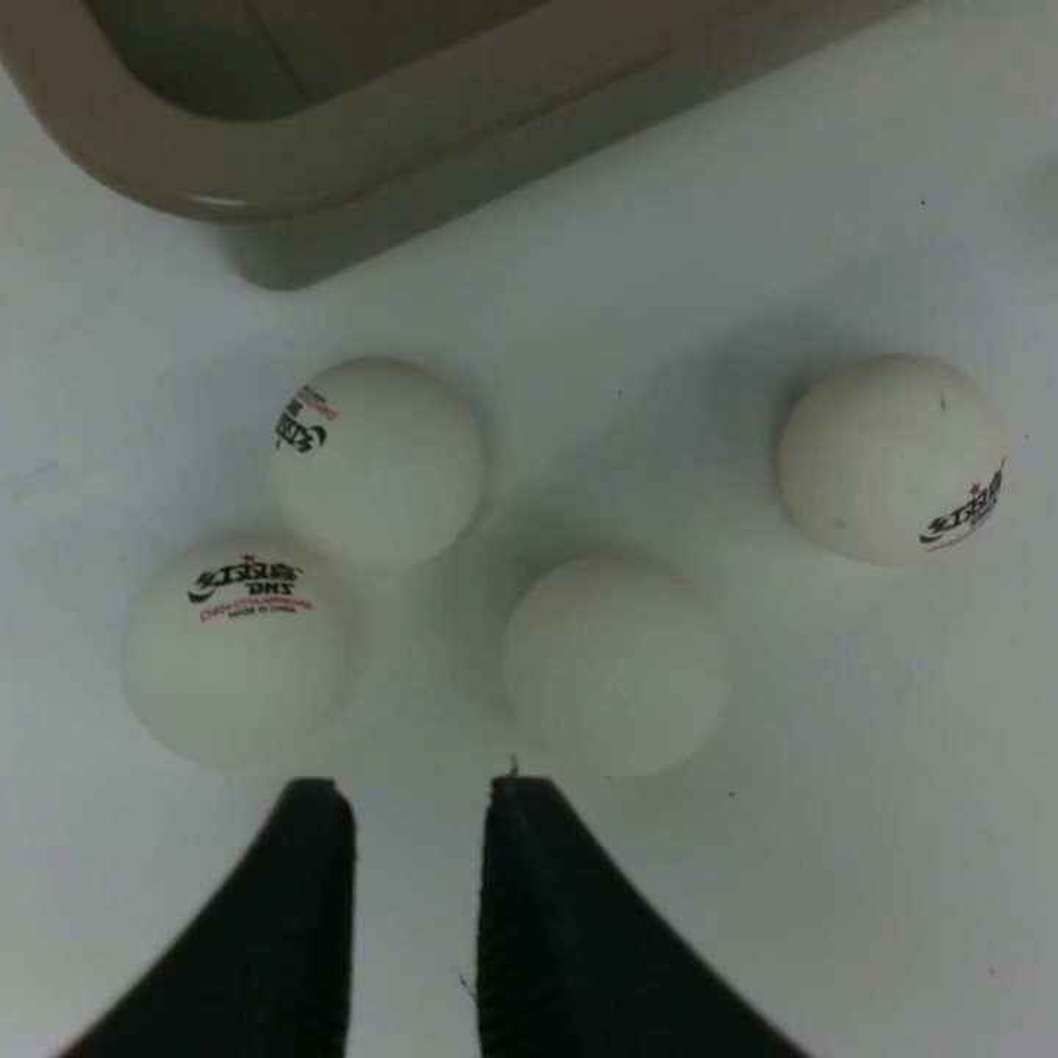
the plain white table tennis ball located at <378, 450>, width
Measure in cm.
Answer: 3.8cm.
From the camera, how far is the plain white table tennis ball located at <378, 450>, in cm?
Answer: 22.7cm.
